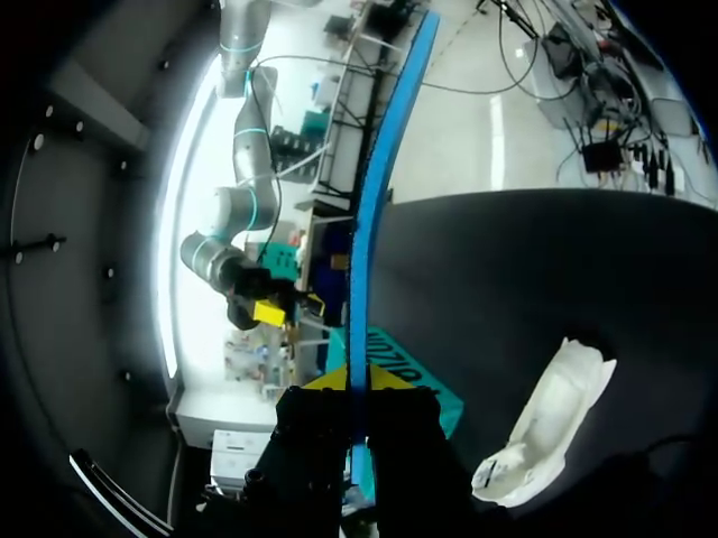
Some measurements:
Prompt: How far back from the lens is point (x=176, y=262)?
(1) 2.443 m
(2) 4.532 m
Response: 1

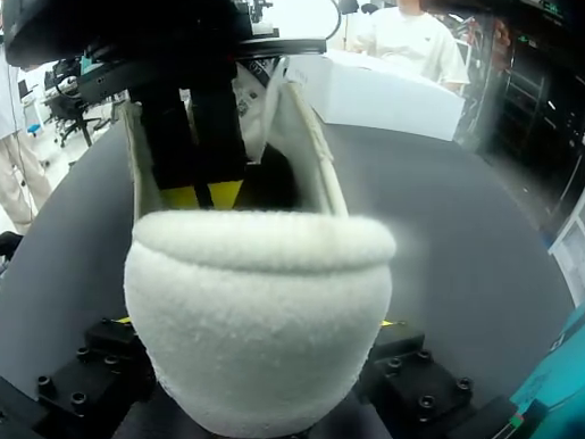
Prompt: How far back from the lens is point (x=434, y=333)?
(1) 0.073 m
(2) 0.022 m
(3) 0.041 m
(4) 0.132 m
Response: 4

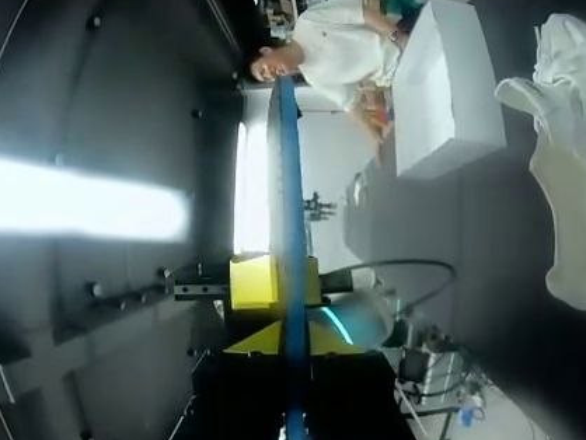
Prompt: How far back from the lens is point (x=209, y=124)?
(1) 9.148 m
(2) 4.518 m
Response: 2

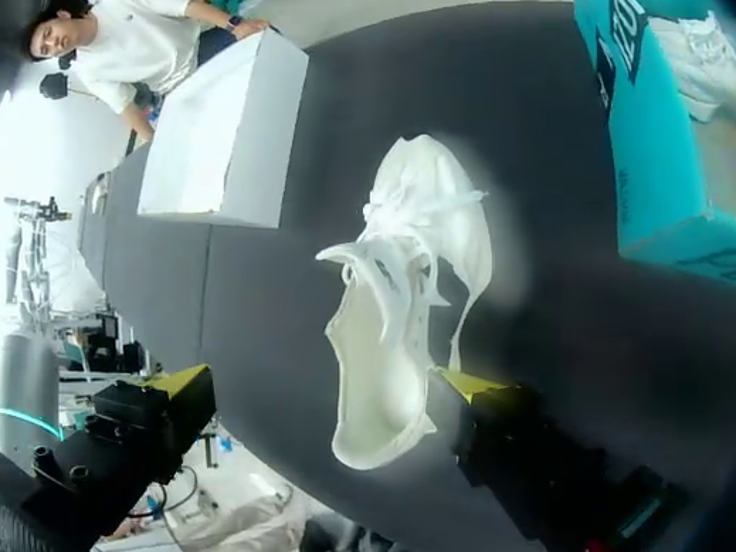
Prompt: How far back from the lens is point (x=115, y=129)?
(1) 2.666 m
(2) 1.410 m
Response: 1

